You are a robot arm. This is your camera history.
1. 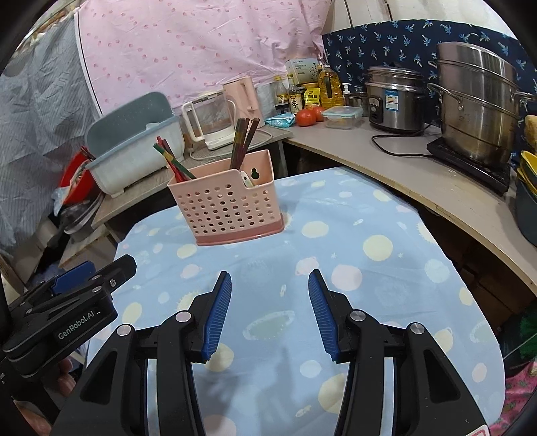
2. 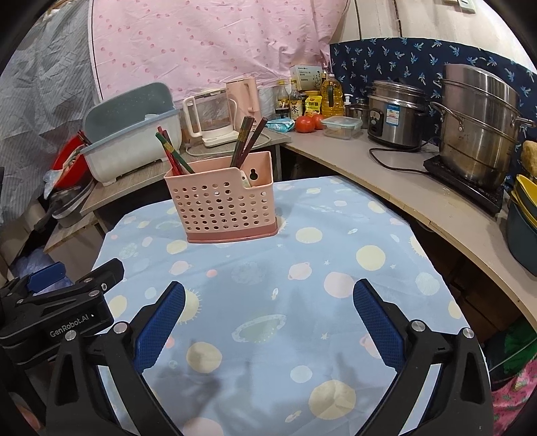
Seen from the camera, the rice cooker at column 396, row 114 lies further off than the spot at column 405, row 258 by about 10.1 inches.
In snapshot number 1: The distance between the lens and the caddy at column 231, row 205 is 14.0 inches.
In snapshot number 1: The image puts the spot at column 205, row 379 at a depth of 8.1 inches.
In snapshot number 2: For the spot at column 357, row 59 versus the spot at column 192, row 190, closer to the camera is the spot at column 192, row 190.
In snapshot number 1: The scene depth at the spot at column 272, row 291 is 11.9 inches.
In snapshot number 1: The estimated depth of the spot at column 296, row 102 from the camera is 37.2 inches.
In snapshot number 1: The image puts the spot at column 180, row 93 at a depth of 29.8 inches.
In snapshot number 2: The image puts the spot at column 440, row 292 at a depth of 9.5 inches.
